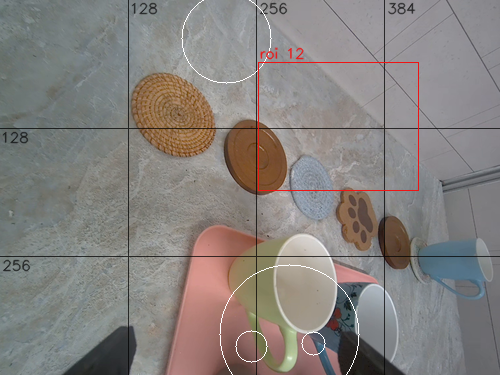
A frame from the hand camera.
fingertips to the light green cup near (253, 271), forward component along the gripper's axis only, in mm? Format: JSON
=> {"answer_mm": 112}
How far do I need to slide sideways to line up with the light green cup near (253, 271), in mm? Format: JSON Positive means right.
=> {"right_mm": 17}
